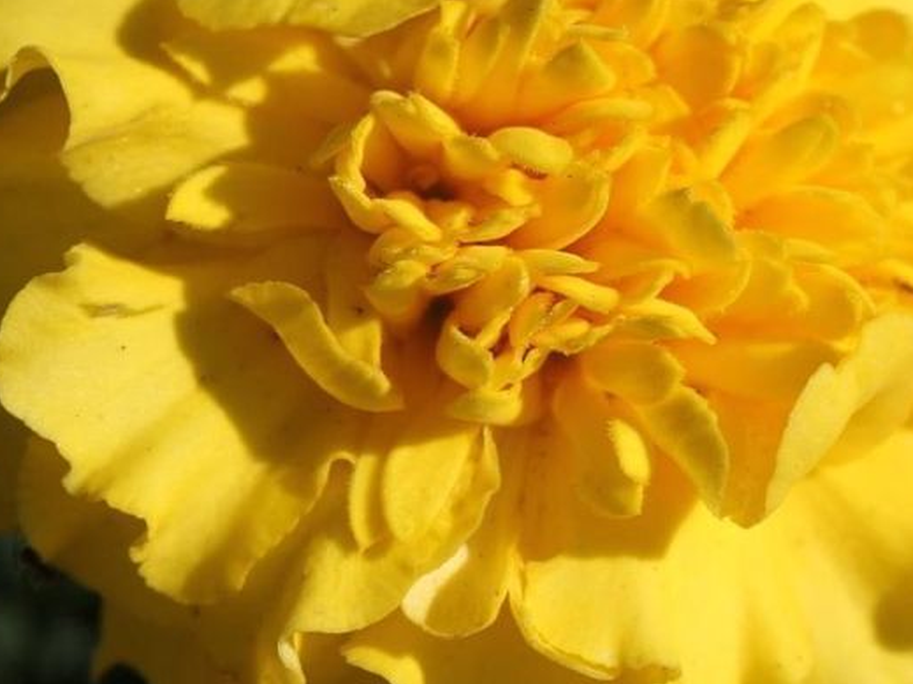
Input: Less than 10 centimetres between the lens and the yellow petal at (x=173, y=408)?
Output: no
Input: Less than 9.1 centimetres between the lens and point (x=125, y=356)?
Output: no
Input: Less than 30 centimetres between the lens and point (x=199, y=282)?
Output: yes
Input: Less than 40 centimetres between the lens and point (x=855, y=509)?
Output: yes
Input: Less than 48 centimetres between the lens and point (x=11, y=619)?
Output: yes
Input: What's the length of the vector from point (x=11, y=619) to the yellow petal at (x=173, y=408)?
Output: Somewhere around 4.2 centimetres.
